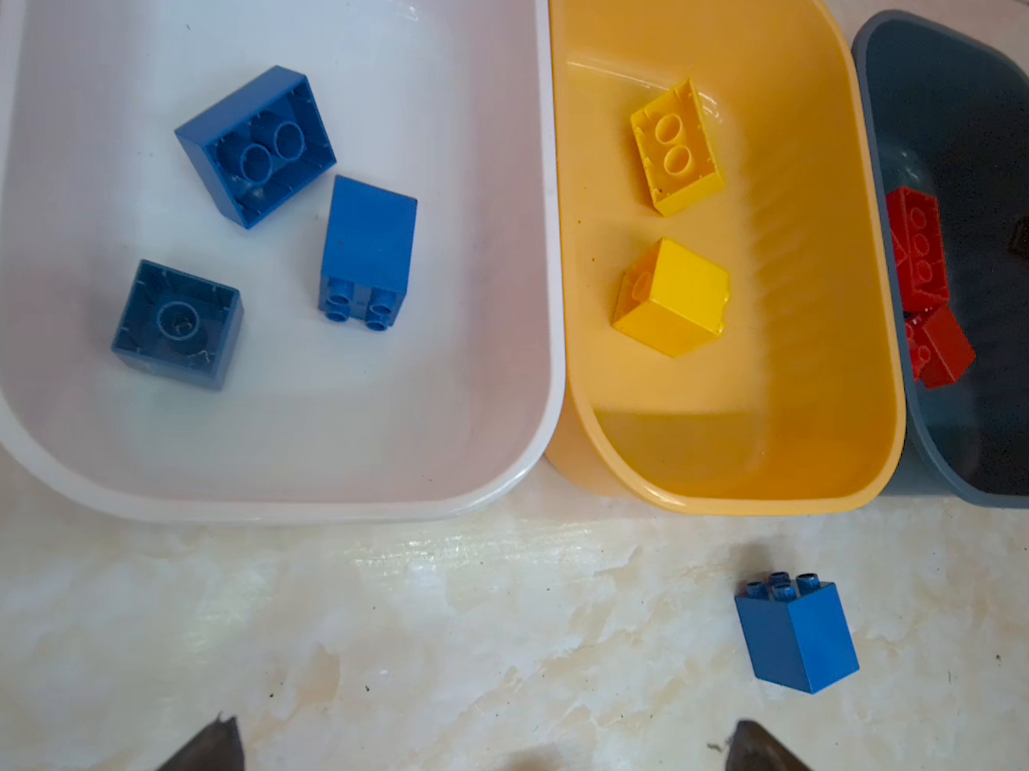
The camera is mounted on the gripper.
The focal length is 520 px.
[request] Drag the yellow tub @ [762, 426] horizontally toward the nearest side edge of the frame. Which of its sides is at the back, left or right?
[A] left
[B] right
[reply] A
[request] If the square yellow brick @ [673, 290] were moved halfway toward the blue lego @ [257, 147], would it then be left of the blue lego @ [257, 147] in the camera's view?
[A] no
[B] yes
[reply] A
[request] With the camera turning rightward, would whatever is at the centre of the current view leave the shot later or earlier than the square yellow brick @ [673, 290]?
[A] earlier
[B] later
[reply] A
